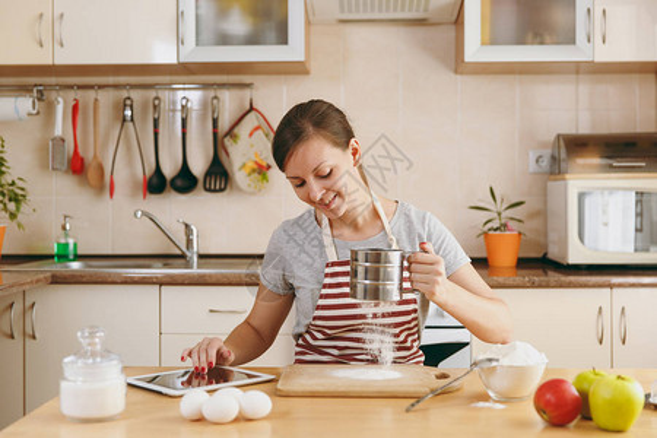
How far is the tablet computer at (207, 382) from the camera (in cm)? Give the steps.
Endpoints: (127, 383), (275, 376)
Physical size ≈ 27.2 cm
Apparent size = sqrt((275 - 127)^2 + (383 - 376)^2) = 148 px
Focal length ≈ 710 px
Depth = focal length * physical size / apparent size = 710 * 27.2 / 148 = 130.5 cm
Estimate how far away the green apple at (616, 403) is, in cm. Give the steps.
Endpoints: (616, 374), (616, 432)
Physical size ≈ 8.0 cm
Apparent size = 432 - 374 = 58 px
Depth = focal length * physical size / apparent size = 710 * 8.0 / 58 = 97.9 cm
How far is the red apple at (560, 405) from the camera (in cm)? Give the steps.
Endpoints: (533, 402), (582, 402)
Physical size ≈ 7.1 cm
Apparent size = 582 - 533 = 49 px
Depth = focal length * physical size / apparent size = 710 * 7.1 / 49 = 102.9 cm
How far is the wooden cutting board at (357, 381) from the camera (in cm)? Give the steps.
Endpoints: (279, 378), (449, 380)
Physical size ≈ 30.0 cm
Apparent size = sqrt((449 - 279)^2 + (380 - 378)^2) = 170 px
Depth = focal length * physical size / apparent size = 710 * 30.0 / 170 = 125.3 cm
